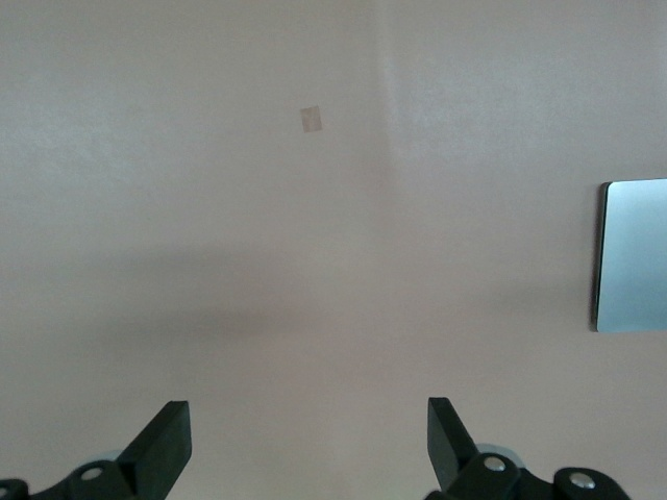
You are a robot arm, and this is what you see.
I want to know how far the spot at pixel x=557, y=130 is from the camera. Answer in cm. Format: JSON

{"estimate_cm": 51.6}

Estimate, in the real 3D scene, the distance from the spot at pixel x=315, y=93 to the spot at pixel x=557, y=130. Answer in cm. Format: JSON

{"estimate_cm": 31.4}

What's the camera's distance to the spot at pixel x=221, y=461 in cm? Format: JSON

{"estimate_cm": 60.6}

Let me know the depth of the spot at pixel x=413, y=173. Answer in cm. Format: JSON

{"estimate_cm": 52.5}

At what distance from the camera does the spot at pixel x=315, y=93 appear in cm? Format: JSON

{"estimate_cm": 50.5}

